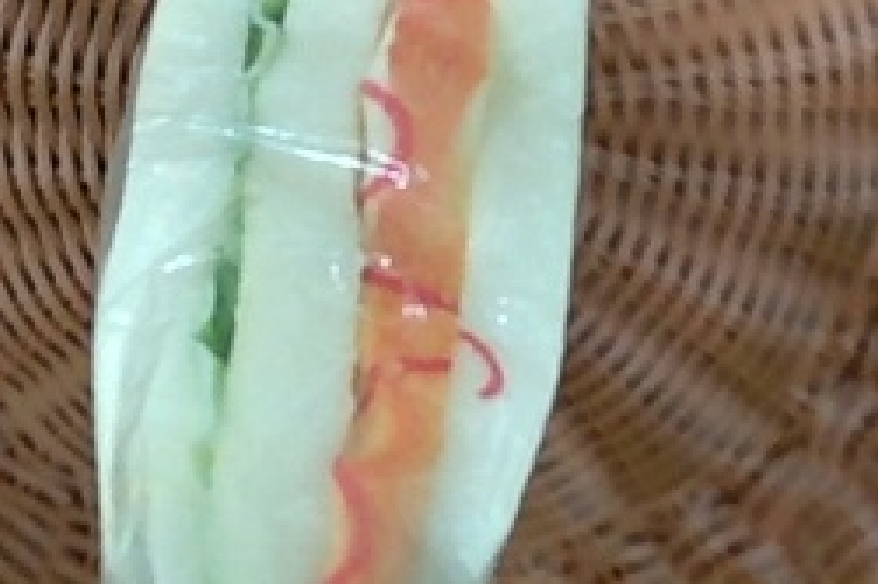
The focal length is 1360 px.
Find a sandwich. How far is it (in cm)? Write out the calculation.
Position in the image: (351, 333)
Edge pixels: (96, 341), (556, 385)
Span in the image = √((556 - 96)² + (385 - 341)²) = 462 px
Real span ≈ 5.0 cm
Depth = focal length × real span / span in the image = 1360 × 5.0 / 462 = 14.7 cm
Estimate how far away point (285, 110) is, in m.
0.156
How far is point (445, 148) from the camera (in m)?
0.150
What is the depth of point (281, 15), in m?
0.163
